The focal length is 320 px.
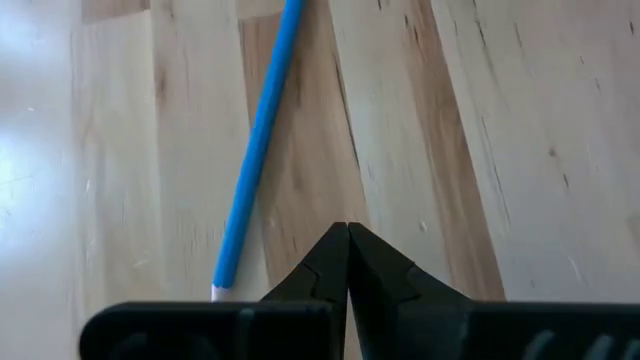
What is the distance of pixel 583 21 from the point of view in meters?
0.13

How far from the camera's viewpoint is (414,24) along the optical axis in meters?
0.14

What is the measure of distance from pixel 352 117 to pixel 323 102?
15 mm

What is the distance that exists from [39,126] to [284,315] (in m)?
0.19

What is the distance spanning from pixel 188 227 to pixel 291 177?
0.166 feet

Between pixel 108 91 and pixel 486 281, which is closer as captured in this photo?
pixel 486 281

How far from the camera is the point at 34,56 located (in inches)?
6.54

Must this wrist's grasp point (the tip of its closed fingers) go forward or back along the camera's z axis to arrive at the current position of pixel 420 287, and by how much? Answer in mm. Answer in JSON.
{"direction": "back", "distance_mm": 46}

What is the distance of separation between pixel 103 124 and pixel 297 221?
10.6 centimetres

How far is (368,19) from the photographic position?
0.15 m

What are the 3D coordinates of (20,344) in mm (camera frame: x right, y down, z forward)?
(-134, 72, 143)

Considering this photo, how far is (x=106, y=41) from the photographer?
162mm

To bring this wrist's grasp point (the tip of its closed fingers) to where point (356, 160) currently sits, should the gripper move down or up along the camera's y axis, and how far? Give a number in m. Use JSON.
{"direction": "up", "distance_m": 0.028}

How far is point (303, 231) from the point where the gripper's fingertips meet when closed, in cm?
3.2

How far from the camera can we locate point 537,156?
128mm

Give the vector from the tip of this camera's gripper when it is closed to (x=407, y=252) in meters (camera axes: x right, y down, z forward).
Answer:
(0.024, 0.009, 0.020)

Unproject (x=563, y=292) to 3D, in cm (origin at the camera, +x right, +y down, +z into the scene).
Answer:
(9.0, 4.1, 12.0)

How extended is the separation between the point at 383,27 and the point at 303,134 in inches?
2.38

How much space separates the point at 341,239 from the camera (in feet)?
0.29

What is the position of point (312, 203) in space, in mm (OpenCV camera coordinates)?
(-4, 9, 137)

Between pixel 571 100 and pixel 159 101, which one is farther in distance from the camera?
pixel 159 101

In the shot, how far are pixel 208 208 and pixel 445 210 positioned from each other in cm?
10.0

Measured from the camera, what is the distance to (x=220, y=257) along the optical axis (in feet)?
0.43

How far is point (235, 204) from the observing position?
136 millimetres
